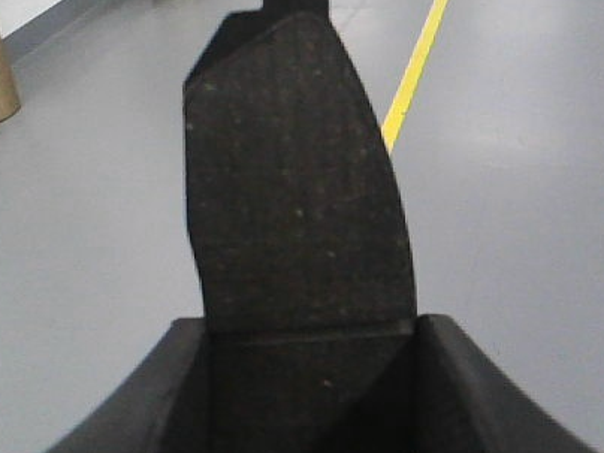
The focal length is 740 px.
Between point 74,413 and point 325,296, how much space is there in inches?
58.01

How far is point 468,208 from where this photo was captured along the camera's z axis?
1.882 metres

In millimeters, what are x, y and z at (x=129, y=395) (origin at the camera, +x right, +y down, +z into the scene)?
(-23, 22, 99)

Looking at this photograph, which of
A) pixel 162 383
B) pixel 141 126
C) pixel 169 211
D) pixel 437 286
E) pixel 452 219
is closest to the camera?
pixel 162 383

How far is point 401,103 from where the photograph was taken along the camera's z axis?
2371mm

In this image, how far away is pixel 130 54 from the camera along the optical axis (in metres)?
3.014

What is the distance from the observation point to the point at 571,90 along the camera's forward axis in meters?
2.313

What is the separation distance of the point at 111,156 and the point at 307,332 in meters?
2.301

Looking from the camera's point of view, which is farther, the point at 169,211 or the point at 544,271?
the point at 169,211

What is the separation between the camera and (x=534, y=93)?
2.323m

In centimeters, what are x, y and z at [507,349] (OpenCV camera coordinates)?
(41.3, 24.6, 149.4)

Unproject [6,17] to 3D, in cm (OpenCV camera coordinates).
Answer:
(-122.4, -87.1, 304.8)

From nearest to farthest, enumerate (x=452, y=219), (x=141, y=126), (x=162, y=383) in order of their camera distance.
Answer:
(x=162, y=383) < (x=452, y=219) < (x=141, y=126)

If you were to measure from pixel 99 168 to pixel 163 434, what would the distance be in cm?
227.8

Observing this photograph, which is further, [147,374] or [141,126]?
[141,126]

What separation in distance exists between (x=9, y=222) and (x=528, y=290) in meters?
1.409

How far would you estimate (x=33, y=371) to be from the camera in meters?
1.595

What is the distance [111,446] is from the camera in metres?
0.086

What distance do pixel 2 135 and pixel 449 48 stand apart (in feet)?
5.305

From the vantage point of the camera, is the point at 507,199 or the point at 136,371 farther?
the point at 507,199

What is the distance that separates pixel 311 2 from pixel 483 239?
1709 millimetres

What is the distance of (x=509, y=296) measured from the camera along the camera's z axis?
1.613 m

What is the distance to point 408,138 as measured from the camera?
86.54 inches
